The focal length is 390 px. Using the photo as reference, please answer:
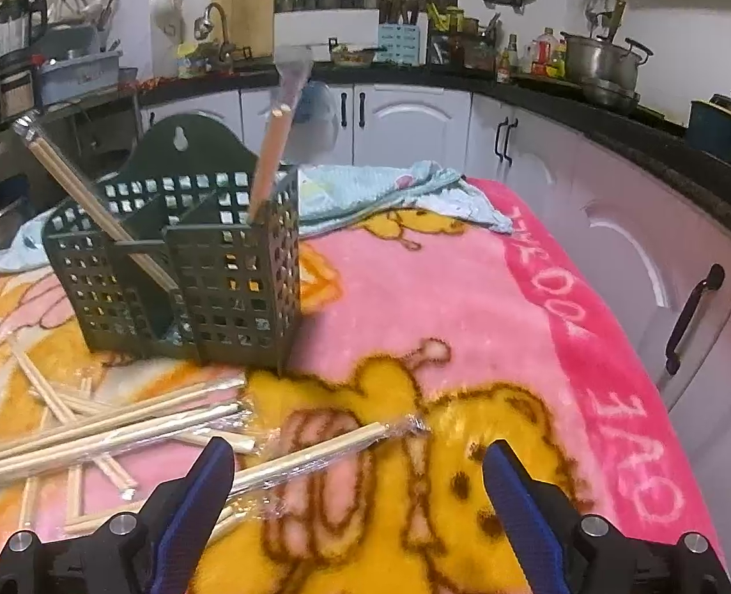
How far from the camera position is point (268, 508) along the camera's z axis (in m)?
0.17

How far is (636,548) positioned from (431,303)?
26.9 cm

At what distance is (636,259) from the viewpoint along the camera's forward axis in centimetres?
39.3

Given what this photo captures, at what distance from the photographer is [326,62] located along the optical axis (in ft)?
5.21

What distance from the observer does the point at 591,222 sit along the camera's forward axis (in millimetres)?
511

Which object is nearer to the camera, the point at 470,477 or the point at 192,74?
the point at 470,477

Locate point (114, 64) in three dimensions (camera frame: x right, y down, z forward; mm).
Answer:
(-930, -926, 1070)

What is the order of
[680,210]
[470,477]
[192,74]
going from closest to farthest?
1. [470,477]
2. [680,210]
3. [192,74]

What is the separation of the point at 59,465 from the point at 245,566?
136mm

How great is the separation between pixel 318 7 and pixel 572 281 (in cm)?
185.8

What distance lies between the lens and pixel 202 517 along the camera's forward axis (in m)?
0.08

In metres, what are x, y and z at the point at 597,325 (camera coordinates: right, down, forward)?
(0.203, 0.019, 0.300)

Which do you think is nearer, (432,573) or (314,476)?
(432,573)

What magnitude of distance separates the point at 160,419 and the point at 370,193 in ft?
1.23

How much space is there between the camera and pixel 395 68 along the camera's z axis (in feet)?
4.84

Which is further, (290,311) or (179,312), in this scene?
(290,311)

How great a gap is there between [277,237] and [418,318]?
5.35 inches

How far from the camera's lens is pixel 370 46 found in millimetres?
1574

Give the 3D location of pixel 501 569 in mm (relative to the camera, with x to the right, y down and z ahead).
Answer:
(66, 126, 144)

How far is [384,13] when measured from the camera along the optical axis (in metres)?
1.50

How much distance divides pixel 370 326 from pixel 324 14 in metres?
1.86

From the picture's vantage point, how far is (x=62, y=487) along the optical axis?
161 mm

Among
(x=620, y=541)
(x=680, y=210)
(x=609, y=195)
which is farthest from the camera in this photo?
(x=609, y=195)
